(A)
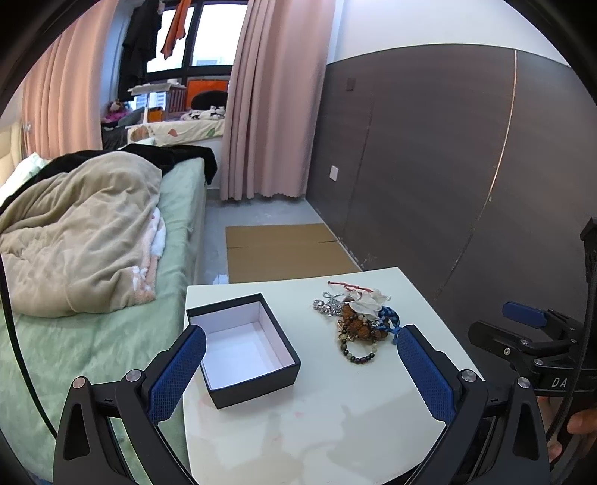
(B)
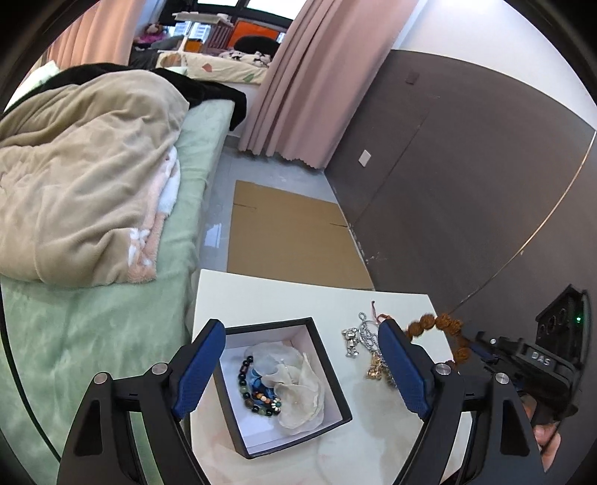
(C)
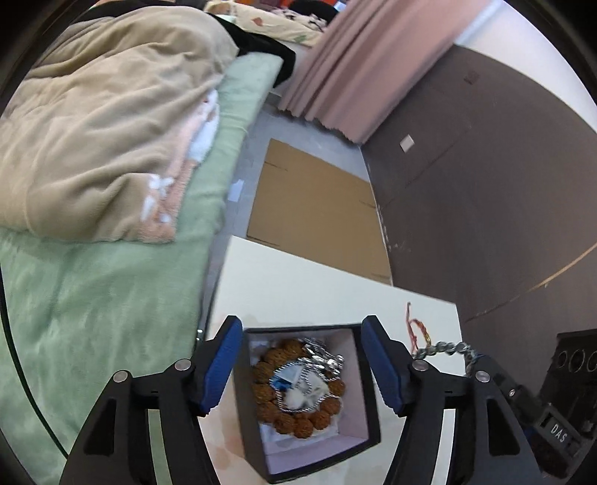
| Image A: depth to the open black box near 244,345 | 293 millimeters |
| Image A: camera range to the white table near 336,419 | 225 millimeters |
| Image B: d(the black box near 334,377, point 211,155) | 555 millimeters |
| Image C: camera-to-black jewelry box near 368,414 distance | 161 millimeters |
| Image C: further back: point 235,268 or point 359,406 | point 235,268 |
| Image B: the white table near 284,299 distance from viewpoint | 305 millimeters |
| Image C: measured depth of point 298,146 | 1210 millimeters |
